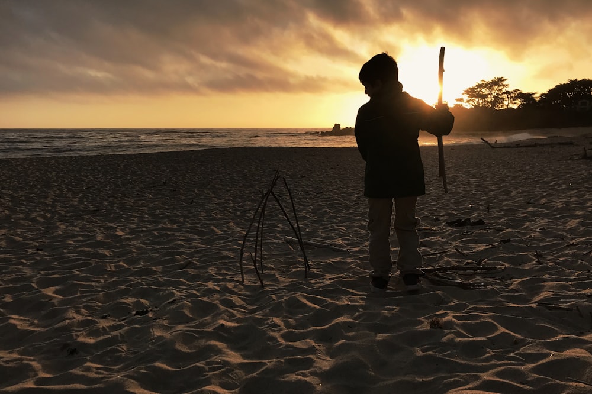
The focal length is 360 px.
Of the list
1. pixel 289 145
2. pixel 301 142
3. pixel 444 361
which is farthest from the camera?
pixel 301 142

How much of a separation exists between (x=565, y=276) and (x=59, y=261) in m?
6.29

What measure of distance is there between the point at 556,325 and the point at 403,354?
1.36 m

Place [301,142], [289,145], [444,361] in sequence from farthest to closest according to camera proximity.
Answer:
[301,142], [289,145], [444,361]

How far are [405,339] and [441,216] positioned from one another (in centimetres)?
475

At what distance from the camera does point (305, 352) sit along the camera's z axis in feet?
8.82

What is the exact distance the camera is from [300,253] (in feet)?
17.6

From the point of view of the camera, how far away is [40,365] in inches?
104

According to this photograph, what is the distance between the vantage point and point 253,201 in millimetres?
9414

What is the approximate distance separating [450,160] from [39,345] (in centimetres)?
1861

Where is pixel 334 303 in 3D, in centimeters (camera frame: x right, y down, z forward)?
(38, 103, 351)

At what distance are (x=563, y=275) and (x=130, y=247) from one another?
5.79 m

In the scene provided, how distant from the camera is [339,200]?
917 cm

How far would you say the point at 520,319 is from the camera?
300cm

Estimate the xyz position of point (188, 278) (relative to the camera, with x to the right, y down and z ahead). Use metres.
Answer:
(-1.30, 0.99, 4.36)

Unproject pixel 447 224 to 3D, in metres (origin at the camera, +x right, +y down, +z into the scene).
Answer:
(2.70, 0.49, 6.43)

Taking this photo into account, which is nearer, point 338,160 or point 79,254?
point 79,254

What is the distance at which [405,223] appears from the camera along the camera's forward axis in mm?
3639

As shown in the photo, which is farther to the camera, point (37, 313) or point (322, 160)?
point (322, 160)

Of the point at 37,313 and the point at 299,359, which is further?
the point at 37,313

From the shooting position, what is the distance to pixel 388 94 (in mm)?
3451

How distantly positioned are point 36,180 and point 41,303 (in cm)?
1091

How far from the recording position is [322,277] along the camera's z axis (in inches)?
169
